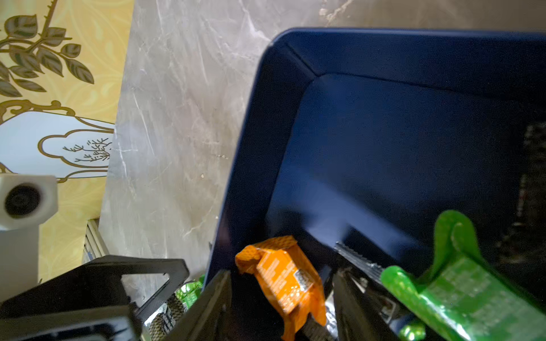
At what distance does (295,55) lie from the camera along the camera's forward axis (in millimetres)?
126

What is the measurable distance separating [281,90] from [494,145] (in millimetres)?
123

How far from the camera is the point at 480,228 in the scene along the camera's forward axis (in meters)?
0.103

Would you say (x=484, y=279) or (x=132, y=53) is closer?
(x=484, y=279)

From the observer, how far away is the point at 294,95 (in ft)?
0.486

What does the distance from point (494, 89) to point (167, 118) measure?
0.323m

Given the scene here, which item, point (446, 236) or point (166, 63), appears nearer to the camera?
point (446, 236)

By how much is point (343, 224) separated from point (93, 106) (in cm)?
51.4

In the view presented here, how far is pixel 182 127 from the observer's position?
0.840 ft

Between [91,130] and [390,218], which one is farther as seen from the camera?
[91,130]

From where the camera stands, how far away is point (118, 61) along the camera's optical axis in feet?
1.298

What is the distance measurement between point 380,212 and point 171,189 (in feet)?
0.860

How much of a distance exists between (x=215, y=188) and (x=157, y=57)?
22.3 centimetres

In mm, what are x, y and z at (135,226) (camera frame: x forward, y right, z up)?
(337, -250, -90)

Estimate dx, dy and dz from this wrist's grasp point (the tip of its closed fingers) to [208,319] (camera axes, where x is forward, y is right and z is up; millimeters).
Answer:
(-21, -28, -3)

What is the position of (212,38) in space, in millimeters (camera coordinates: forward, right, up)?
(223, -76, 145)

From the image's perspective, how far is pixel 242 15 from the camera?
197mm

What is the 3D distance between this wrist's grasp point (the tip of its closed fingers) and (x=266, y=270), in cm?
6.1

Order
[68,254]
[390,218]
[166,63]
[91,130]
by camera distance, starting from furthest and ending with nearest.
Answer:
[68,254]
[91,130]
[166,63]
[390,218]

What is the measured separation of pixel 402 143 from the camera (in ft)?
0.401

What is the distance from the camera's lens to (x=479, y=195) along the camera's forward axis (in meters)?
0.103

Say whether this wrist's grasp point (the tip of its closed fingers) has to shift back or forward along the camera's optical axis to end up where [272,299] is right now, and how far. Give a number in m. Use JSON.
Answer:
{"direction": "forward", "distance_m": 0.052}

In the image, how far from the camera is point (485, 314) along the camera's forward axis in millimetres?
88

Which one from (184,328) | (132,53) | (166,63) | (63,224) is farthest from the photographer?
(63,224)

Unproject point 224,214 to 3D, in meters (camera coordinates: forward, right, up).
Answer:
(0.135, -0.038, -0.028)

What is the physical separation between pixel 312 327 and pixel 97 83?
1.738 feet

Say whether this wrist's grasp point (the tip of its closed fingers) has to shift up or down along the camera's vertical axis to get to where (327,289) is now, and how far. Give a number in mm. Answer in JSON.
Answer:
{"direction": "down", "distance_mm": 27}
